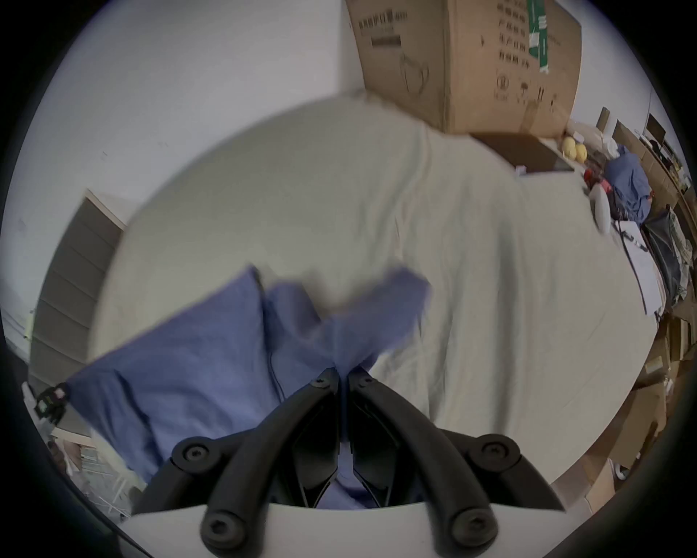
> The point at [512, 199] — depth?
235 millimeters, roughly.
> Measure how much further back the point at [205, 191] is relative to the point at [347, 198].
It's 131 millimeters farther away.
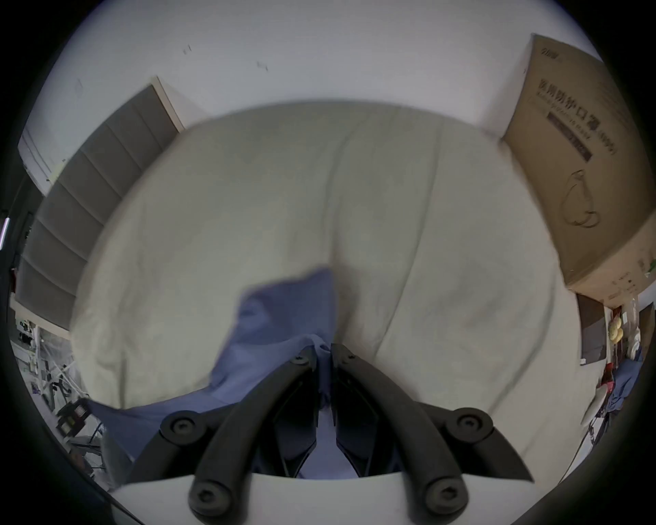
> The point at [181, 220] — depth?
327 millimeters, roughly.
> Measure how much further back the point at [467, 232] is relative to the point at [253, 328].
It's 44 millimeters farther away.
